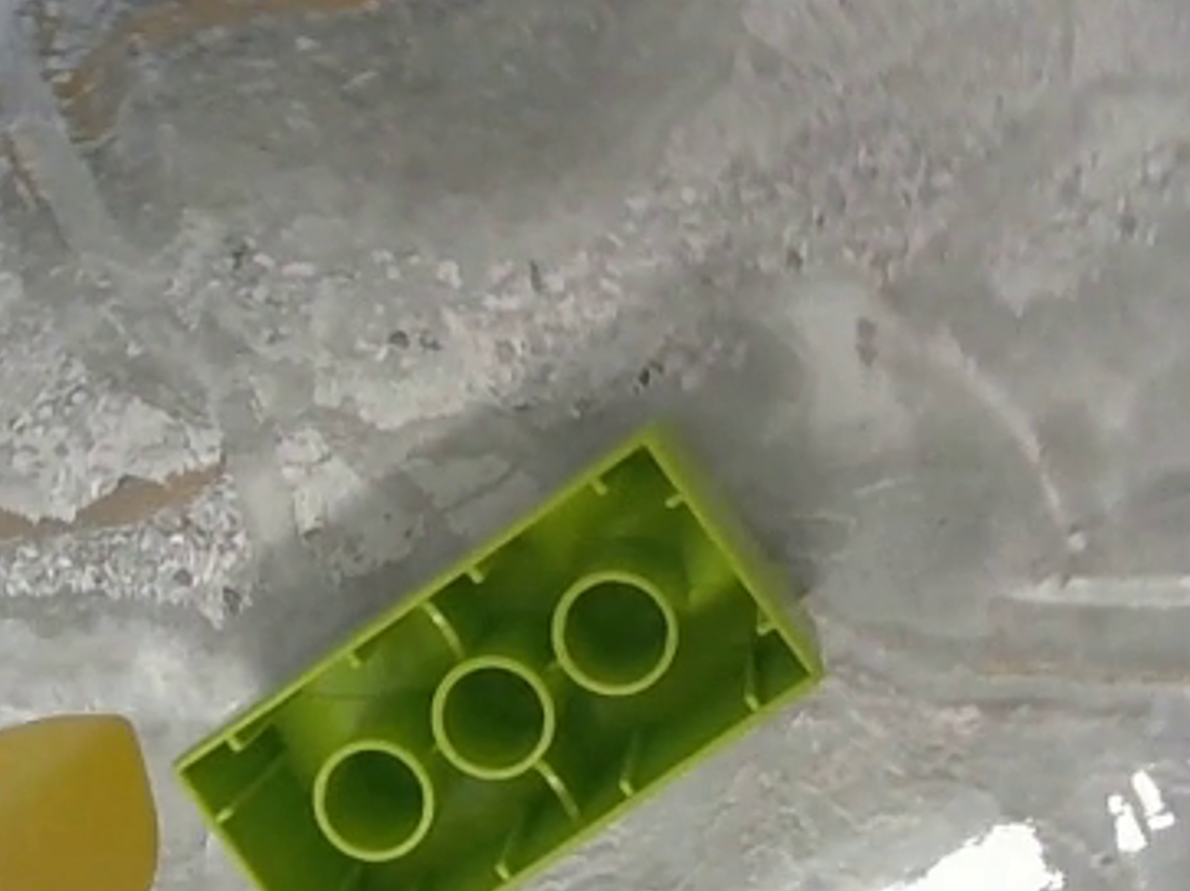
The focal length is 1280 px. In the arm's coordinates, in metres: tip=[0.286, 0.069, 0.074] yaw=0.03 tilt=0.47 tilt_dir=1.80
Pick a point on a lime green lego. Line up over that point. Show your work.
Lime green lego: pixel (614, 637)
Spot straight below the gripper: (731, 596)
Gap right in the image ≈ -0.013 m
Gap up in the image ≈ -0.003 m
Image right, in the arm's axes = (cos(yaw), sin(yaw)) = (cos(0.03), sin(0.03)) = (1.000, 0.030)
Image up, in the arm's axes = (-sin(yaw), cos(yaw)) = (-0.030, 1.000)
Move = gap right × image right + gap up × image up = -0.013 × (1.000, 0.030) + (-0.003) × (-0.030, 1.000) = (-0.013, -0.003) m
Target = tip + move = (0.286, 0.069) + (-0.013, -0.003) = (0.273, 0.066) m
Length of the move = √((-0.013)² + (-0.003)²) = 0.013 m
Already lined up (within 0.02 m)? 0.013 < 0.02, so yes
